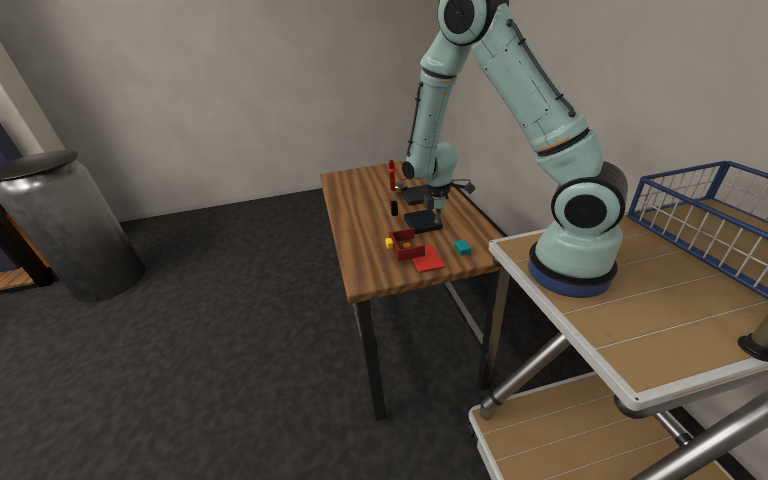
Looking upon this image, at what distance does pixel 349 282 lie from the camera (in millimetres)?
1098

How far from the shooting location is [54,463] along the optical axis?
4.793ft

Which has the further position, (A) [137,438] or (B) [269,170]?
(B) [269,170]

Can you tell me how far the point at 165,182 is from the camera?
316.8cm

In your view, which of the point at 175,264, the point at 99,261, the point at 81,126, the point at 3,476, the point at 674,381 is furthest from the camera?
the point at 81,126

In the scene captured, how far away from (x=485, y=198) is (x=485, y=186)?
0.102 meters

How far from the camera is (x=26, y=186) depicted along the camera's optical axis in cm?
186.9

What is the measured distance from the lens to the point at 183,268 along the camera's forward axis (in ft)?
8.408

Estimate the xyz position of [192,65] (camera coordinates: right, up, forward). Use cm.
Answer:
(-152.8, 139.3, 274.7)

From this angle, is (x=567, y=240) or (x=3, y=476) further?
(x=3, y=476)

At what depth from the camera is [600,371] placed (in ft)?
1.926

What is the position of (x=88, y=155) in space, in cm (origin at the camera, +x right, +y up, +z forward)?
(-249.6, 71.4, 290.6)

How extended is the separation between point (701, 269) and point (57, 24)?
3.792m

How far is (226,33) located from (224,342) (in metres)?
2.340

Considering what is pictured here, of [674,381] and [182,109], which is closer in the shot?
[674,381]

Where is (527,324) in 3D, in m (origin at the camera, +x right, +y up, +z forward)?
(0.788, -0.464, 1.890)

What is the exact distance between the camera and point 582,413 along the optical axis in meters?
1.333

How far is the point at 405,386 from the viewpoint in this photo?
163.7 cm

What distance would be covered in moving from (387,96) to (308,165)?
1.005 m

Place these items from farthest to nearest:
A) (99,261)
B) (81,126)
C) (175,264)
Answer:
(81,126) > (175,264) > (99,261)

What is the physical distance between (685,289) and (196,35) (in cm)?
329.5

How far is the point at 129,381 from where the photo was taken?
1774mm

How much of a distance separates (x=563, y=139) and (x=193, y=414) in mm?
1844
